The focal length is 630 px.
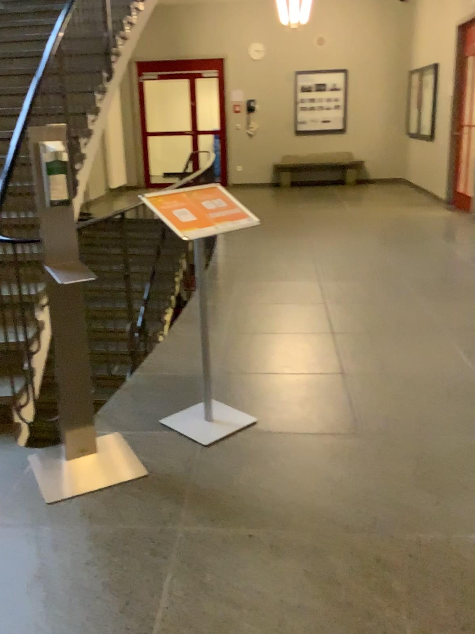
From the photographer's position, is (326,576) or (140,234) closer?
(326,576)

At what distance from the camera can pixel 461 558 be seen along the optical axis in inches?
80.0

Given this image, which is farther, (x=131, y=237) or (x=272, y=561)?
(x=131, y=237)

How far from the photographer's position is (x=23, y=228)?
2763 millimetres

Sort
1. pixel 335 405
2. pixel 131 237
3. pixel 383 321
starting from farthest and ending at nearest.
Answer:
pixel 383 321 → pixel 131 237 → pixel 335 405

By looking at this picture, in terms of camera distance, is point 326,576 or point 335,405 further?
point 335,405

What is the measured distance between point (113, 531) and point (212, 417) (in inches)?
35.7

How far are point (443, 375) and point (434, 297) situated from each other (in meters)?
1.41

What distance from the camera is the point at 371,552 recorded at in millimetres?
2067

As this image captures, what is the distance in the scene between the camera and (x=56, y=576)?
199 centimetres

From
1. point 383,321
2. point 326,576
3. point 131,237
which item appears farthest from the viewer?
point 383,321

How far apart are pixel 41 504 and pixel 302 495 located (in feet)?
3.15

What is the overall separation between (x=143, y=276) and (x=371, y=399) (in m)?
1.47

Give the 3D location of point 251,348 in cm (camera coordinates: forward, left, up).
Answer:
(384, -8, -19)

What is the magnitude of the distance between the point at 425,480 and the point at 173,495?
3.14 ft

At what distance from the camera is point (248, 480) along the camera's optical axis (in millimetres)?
2490

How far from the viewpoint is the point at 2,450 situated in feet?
9.01

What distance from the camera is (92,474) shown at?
2.51 m

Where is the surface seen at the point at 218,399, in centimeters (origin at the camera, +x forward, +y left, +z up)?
(319, 10, -41)

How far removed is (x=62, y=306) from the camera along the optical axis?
2451 millimetres

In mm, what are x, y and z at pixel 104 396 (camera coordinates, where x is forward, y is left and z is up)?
(3094, 649, -386)

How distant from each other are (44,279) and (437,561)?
1.77m

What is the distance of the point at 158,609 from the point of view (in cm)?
185
